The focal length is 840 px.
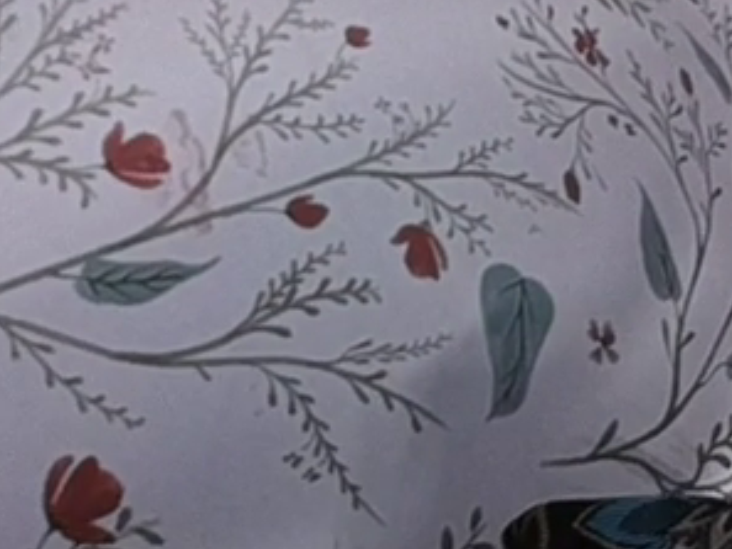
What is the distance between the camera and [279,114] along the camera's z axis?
149 millimetres

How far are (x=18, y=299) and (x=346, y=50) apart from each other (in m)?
0.083

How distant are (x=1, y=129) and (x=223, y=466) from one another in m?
0.060

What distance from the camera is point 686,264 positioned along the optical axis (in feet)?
0.683

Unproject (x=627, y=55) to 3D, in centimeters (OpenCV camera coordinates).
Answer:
(7.3, -6.4, 22.8)

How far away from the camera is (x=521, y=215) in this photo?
6.95 inches

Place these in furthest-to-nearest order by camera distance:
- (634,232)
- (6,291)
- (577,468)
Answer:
(634,232) → (577,468) → (6,291)

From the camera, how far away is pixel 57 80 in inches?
4.98

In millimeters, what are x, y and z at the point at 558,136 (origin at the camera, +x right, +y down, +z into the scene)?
(45, -33, 194)

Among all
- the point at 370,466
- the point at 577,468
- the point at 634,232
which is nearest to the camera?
the point at 370,466

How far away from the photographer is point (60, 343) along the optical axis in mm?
113

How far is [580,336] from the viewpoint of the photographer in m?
0.173

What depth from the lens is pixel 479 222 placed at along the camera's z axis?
16.8 centimetres

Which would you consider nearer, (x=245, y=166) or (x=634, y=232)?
(x=245, y=166)

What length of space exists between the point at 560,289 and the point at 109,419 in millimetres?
101

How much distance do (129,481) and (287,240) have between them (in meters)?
0.049

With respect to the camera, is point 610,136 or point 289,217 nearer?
point 289,217

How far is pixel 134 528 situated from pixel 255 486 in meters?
0.020

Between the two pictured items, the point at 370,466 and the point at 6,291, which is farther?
the point at 370,466

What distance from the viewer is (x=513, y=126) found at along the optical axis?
185 millimetres

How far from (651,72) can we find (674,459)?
0.117 metres

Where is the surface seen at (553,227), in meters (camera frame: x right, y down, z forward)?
(0.041, -0.011, 0.181)

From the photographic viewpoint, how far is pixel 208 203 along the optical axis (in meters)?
0.135
